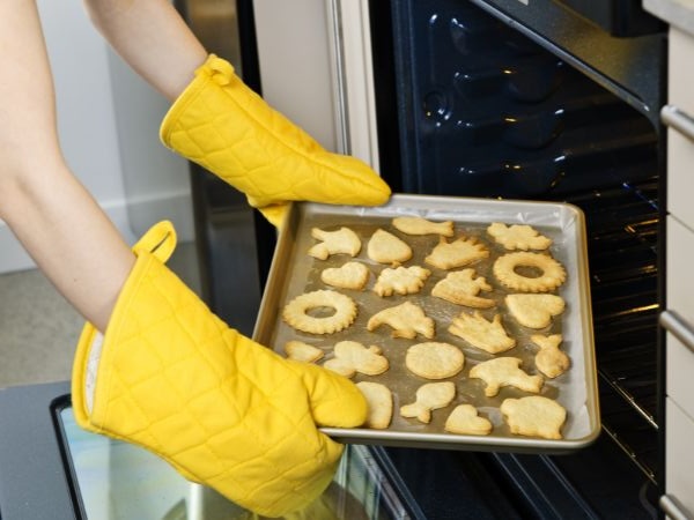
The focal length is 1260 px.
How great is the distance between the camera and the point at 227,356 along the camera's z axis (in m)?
1.02

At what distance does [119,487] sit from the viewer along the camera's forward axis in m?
1.38

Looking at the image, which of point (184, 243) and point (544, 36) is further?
point (184, 243)

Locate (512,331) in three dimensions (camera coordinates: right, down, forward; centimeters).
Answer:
(16, 7, 120)

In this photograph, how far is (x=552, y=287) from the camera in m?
1.24

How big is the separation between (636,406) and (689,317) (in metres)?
0.33

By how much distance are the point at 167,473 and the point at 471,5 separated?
24.1 inches

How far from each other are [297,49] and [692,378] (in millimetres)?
797

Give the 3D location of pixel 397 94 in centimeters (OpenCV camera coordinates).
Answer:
(6, -19, 144)

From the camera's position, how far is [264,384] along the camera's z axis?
41.1 inches

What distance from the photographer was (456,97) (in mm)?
1412

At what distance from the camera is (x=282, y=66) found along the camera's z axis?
1.57 meters

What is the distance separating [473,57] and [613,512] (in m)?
0.52

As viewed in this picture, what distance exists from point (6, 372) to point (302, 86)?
0.98 metres

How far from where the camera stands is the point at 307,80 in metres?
1.58

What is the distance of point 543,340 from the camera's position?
1165mm

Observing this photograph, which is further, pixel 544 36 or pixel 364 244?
pixel 364 244

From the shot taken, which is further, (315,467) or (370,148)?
(370,148)

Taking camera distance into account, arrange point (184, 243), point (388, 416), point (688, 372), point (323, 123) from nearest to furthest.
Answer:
1. point (688, 372)
2. point (388, 416)
3. point (323, 123)
4. point (184, 243)

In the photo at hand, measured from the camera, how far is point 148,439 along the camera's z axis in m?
1.00

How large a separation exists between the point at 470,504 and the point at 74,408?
448mm

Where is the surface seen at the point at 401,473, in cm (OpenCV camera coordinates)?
(6, 23, 134)

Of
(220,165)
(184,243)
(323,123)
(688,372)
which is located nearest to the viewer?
(688,372)
